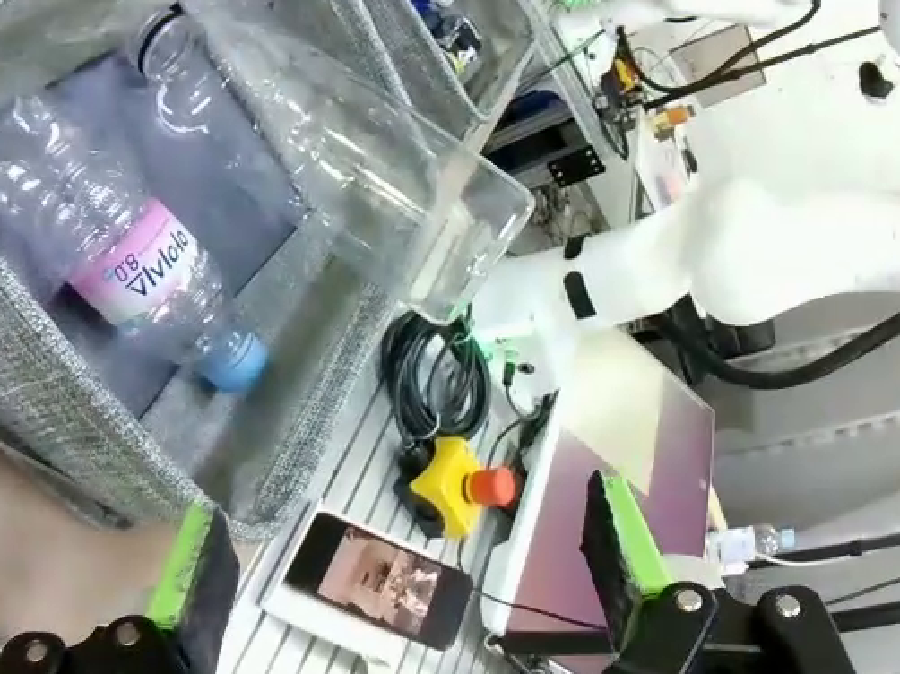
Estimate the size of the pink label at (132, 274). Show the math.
Actual size ~ 5.2 cm
Opposite edges: (98, 309), (182, 225)
Size in pixels = sqrt((182 - 98)**2 + (309 - 225)**2) = 119 px
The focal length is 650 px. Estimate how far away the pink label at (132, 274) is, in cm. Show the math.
Distance from the camera = focal length * actual size / size in pixels = 650 * 5.2 / 119 = 28.4 cm
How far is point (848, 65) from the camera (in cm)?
219.6
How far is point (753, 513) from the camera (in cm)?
290.3
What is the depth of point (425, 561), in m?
0.53
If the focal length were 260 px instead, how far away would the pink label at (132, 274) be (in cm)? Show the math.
Distance from the camera = focal length * actual size / size in pixels = 260 * 5.2 / 119 = 11.4 cm
